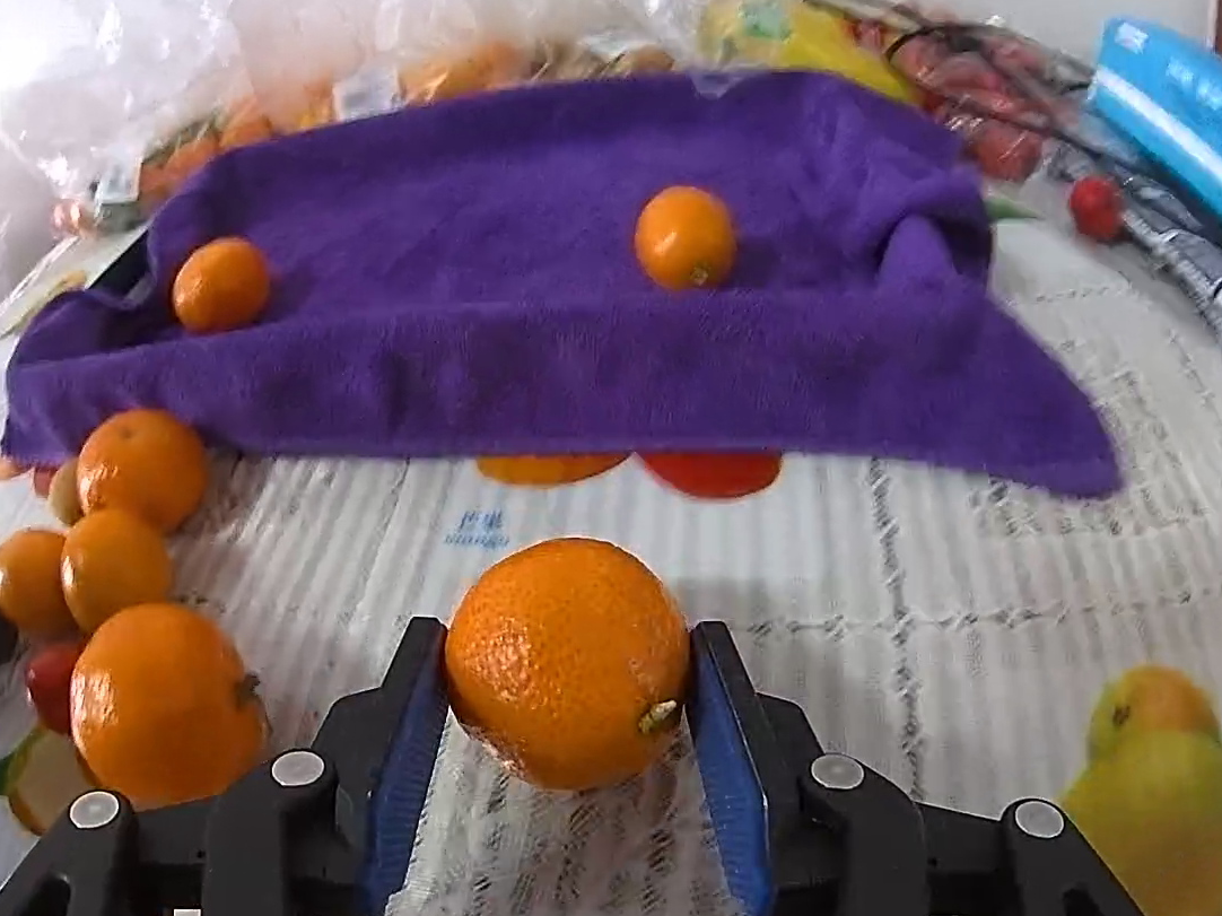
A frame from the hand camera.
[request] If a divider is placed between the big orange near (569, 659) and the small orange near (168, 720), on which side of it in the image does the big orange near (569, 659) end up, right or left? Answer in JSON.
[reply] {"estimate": "right"}
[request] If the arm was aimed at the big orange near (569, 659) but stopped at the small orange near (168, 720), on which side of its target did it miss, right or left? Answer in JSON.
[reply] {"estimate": "left"}
